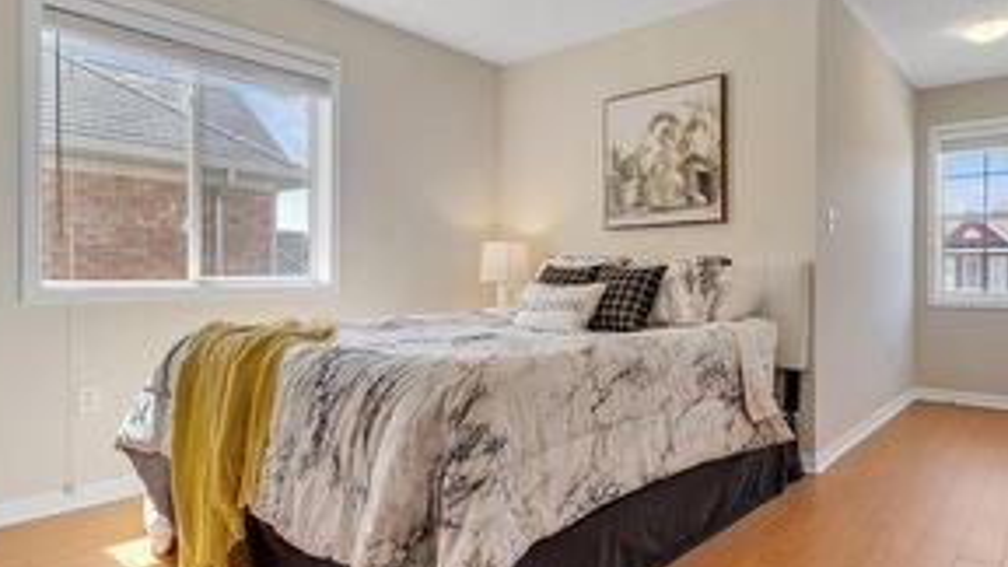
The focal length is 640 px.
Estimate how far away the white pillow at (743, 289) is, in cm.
323.2
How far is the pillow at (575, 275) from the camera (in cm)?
344.1
